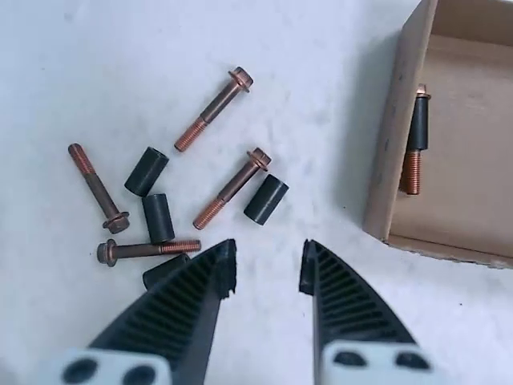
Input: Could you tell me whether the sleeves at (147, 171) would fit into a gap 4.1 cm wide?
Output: yep
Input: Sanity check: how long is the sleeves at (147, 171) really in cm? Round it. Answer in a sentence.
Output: The length of the sleeves at (147, 171) is about 4 cm.
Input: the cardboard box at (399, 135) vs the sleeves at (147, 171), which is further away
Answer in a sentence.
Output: In terms of distance to the camera, between the cardboard box at (399, 135) and the sleeves at (147, 171) the larger belongs to the sleeves.
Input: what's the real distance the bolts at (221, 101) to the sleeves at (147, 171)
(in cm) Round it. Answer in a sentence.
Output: Going straight from the bolts at (221, 101) to the sleeves at (147, 171) covers 7 cm.
